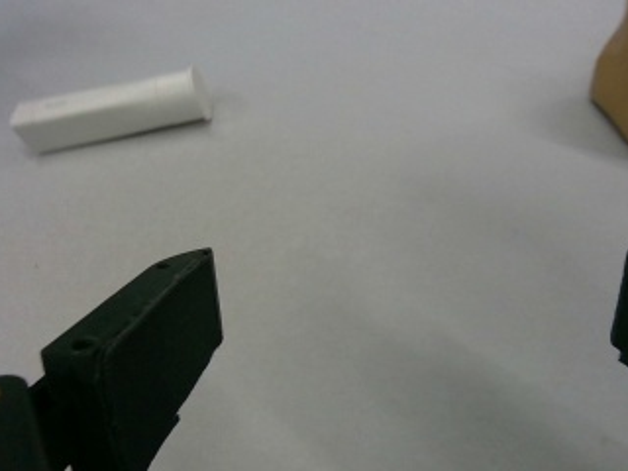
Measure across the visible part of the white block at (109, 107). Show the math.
Physical size ≈ 2.3 cm
Opposite edges: (105, 88), (115, 136)
Size in pixels = √((115 − 105)² + (136 − 88)²) = 49 px
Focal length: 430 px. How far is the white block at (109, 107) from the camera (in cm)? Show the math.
Distance = focal length × physical size ÷ size in pixels = 430 × 2.3 ÷ 49 = 20.2 cm
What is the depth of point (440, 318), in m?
0.146
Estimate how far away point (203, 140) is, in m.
0.214
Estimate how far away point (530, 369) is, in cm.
13.4
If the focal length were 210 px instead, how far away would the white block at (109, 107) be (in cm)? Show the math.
Distance = focal length × physical size ÷ size in pixels = 210 × 2.3 ÷ 49 = 9.9 cm
